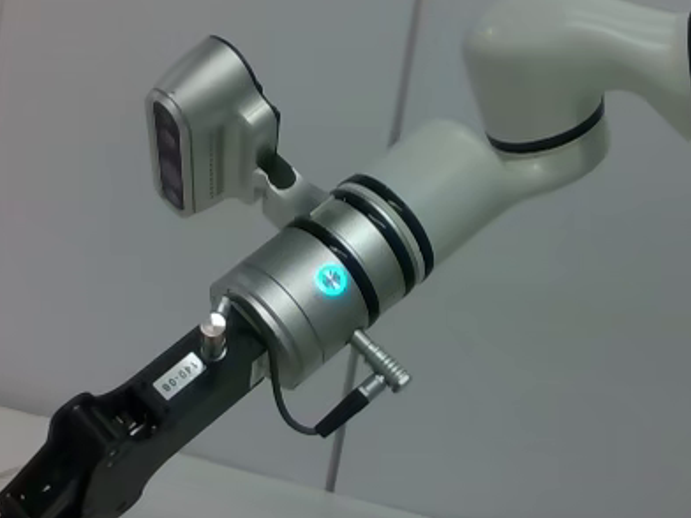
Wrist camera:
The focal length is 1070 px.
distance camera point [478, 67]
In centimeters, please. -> 49.3 centimeters.
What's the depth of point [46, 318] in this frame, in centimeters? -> 91.3 centimeters.
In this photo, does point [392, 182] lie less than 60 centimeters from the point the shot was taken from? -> Yes.
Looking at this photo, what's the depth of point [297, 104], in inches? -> 33.2 inches.
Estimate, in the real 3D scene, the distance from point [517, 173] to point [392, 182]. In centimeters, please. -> 6.2 centimeters.
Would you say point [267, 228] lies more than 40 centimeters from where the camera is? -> Yes.
